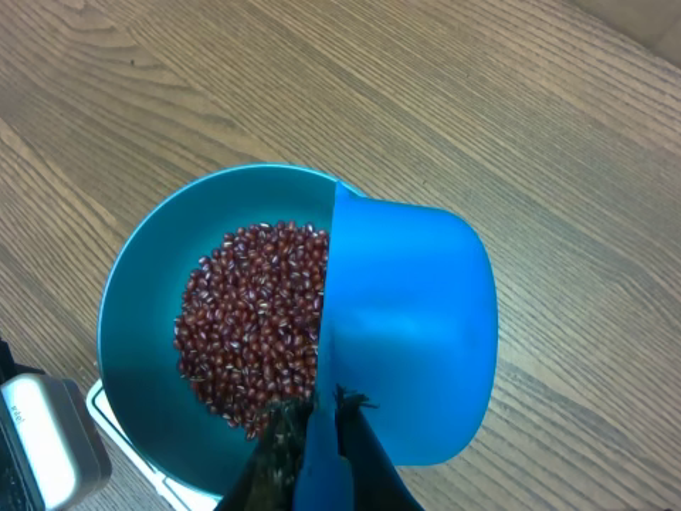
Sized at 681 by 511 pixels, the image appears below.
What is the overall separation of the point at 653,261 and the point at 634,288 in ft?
0.08

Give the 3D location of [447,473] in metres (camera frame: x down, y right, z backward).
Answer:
(0.144, 0.071, -0.304)

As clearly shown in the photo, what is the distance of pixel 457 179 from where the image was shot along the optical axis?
1.139ft

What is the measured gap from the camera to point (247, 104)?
0.37 m

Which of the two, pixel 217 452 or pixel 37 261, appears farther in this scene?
pixel 37 261

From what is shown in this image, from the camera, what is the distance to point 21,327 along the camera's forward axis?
33.8 centimetres

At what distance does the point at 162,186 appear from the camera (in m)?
0.36

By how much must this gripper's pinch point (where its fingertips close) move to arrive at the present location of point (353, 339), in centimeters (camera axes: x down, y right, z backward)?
(-1.4, 0.5, -1.6)

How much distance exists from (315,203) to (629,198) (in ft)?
0.78

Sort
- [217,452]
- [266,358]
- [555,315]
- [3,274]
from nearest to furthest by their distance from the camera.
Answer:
[217,452], [266,358], [555,315], [3,274]

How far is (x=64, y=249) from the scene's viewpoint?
35.0cm

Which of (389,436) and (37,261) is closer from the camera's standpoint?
(389,436)

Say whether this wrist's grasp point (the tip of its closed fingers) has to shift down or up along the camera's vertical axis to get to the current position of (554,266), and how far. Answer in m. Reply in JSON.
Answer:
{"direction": "up", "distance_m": 0.027}

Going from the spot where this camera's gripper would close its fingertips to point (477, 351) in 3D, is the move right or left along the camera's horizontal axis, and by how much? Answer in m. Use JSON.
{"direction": "right", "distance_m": 0.036}

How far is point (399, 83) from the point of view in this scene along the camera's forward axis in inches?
14.44

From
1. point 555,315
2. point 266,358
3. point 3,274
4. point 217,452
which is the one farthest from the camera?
point 3,274

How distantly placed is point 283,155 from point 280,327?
0.477ft

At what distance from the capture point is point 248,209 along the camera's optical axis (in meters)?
0.28

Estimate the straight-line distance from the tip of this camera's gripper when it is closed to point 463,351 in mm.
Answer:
39

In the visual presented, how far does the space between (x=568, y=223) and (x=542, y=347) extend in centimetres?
9.2

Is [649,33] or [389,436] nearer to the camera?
[389,436]

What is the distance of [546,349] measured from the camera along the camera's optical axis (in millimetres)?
318

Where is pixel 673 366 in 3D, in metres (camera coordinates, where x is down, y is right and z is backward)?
(0.075, 0.224, -0.312)

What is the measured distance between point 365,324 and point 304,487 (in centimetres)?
5.5

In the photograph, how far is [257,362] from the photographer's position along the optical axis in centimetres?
27.5

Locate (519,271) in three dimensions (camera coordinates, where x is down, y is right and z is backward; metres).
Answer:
(0.012, 0.128, -0.330)

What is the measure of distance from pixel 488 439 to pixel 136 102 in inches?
14.58
